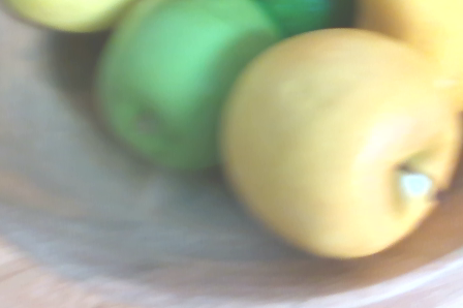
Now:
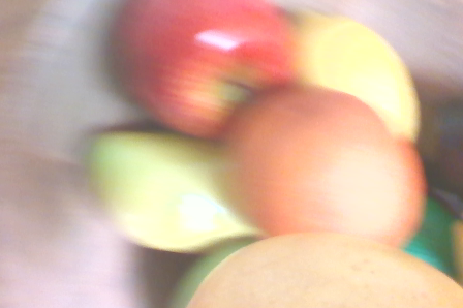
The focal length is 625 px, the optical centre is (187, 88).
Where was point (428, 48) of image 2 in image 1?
out of view
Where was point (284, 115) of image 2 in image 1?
out of view
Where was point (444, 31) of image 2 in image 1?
out of view
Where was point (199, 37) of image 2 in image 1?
out of view
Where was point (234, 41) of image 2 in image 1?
out of view
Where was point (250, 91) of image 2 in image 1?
out of view
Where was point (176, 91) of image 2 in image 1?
out of view
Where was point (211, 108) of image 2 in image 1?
out of view
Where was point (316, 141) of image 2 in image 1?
out of view
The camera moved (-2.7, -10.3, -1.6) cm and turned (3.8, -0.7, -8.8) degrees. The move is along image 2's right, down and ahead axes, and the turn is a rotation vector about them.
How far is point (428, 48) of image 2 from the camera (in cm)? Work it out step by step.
Same point in image 1: out of view, so can't triangulate
Estimated depth: about 32.0 cm
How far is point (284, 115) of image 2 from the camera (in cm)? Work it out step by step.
Same point in image 1: out of view, so can't triangulate
Estimated depth: about 24.9 cm
